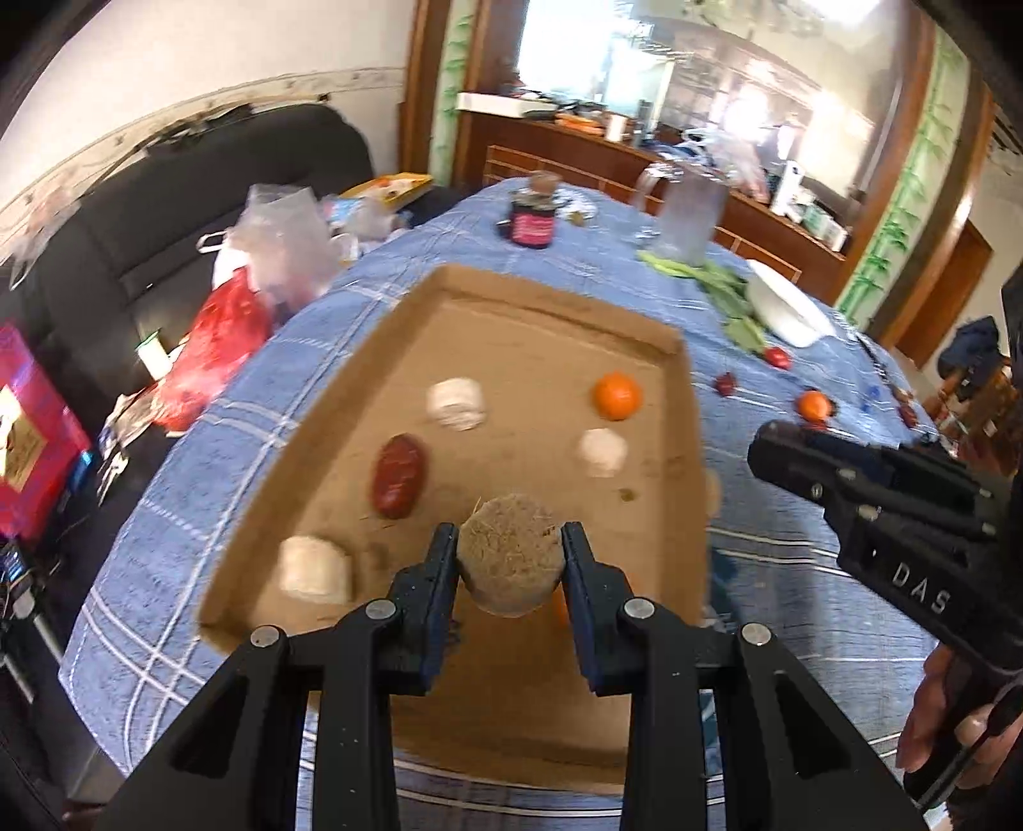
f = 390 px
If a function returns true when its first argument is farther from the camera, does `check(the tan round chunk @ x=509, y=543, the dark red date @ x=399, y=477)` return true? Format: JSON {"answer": "no"}
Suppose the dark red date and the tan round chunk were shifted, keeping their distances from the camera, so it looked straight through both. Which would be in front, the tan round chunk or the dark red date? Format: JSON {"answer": "the tan round chunk"}
